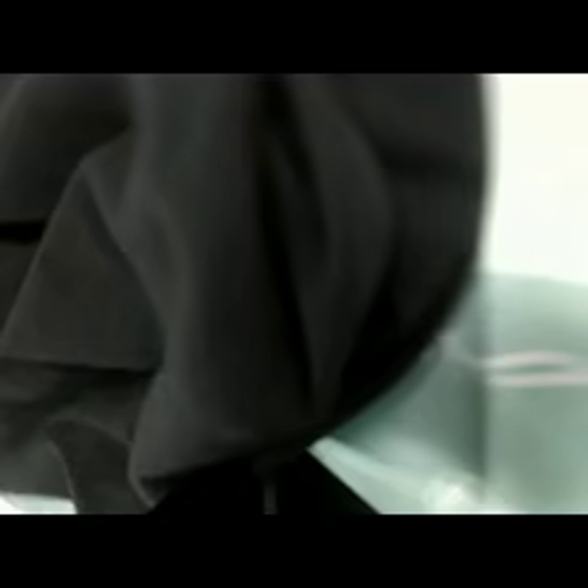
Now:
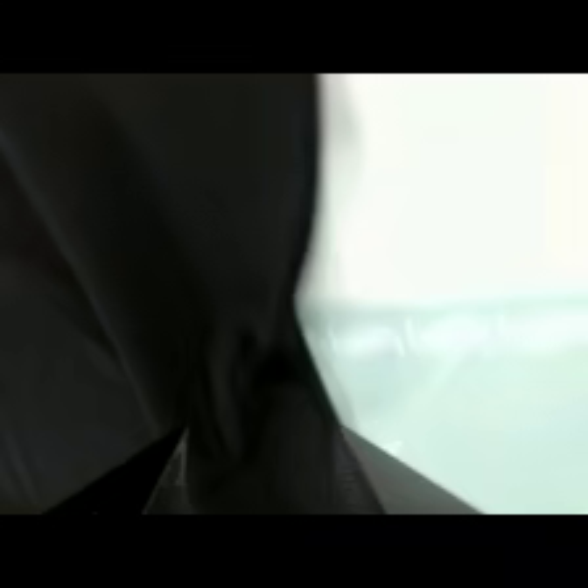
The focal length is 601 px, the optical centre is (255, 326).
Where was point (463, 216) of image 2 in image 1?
out of view
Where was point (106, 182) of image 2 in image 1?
out of view
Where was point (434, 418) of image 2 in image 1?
out of view
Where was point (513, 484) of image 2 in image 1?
out of view
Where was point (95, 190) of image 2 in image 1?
out of view
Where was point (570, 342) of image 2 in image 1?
out of view
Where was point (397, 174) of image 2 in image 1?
out of view
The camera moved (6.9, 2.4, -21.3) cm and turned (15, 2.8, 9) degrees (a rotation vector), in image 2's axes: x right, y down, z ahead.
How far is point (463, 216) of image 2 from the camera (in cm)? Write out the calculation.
Same point in image 1: out of view, so can't triangulate
Estimated depth ≈ 22.5 cm
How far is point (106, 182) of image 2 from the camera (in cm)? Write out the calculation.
Same point in image 1: out of view, so can't triangulate
Estimated depth ≈ 26.5 cm
